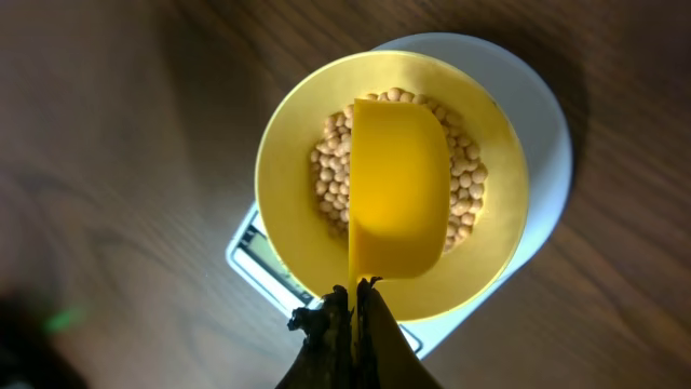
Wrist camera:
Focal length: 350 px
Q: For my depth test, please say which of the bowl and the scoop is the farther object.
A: the bowl
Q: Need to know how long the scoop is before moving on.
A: about 5.5 cm
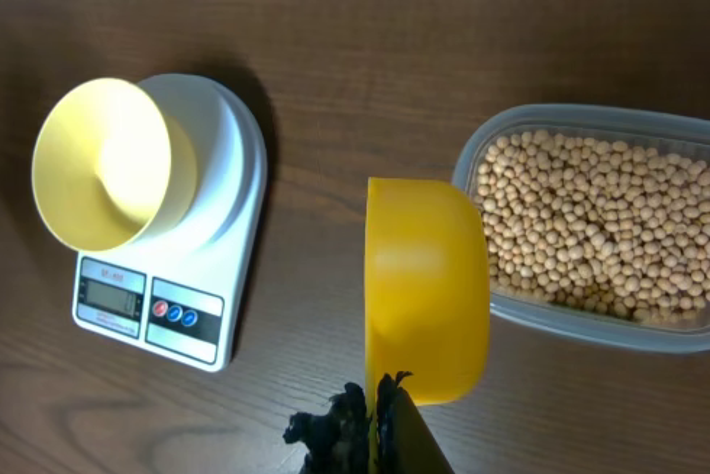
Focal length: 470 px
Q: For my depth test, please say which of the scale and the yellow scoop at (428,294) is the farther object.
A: the scale
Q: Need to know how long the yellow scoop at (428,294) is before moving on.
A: about 5.5 cm
